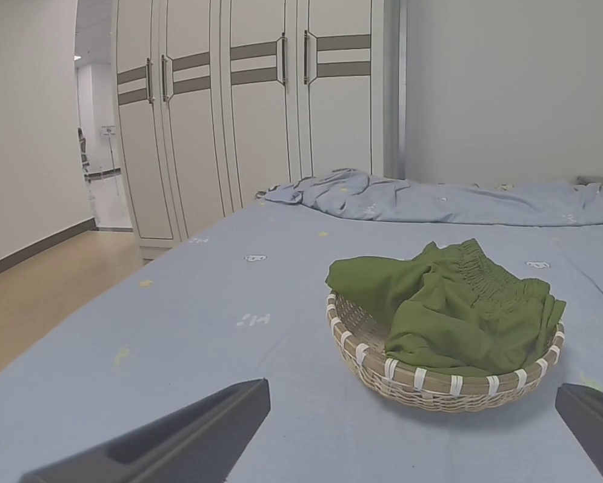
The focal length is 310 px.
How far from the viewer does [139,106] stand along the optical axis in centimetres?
171.6

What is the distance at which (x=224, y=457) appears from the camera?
0.266 feet

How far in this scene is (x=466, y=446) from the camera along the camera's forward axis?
233 millimetres

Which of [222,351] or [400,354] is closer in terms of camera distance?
[400,354]

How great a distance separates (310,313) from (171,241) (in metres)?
1.71

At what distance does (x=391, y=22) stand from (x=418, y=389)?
1667mm

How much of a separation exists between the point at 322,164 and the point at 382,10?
0.75m

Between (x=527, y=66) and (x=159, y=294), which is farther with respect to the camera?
(x=527, y=66)

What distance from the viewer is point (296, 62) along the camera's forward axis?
1.34m

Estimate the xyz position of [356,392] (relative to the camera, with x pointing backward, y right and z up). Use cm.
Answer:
(-33.2, 5.3, -17.0)

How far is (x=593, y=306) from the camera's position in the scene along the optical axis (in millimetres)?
356

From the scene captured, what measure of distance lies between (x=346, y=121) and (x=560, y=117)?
52.67 inches

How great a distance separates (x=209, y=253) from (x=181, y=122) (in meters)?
1.16

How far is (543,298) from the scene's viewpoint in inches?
10.92

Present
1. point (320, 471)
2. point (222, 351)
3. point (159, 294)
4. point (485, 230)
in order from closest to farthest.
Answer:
point (320, 471) → point (222, 351) → point (159, 294) → point (485, 230)

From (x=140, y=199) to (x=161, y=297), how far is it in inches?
61.86

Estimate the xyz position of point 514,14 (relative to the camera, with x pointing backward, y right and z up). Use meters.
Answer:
(-1.263, 1.122, 1.349)

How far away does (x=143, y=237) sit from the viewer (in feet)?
6.79

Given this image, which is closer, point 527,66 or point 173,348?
point 173,348

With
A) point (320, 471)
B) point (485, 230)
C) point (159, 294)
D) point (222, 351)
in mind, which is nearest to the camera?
point (320, 471)

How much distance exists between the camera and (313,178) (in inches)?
47.76

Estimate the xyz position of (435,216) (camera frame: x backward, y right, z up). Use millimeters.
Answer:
(-833, 375, 71)

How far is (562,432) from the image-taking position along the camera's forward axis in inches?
8.04
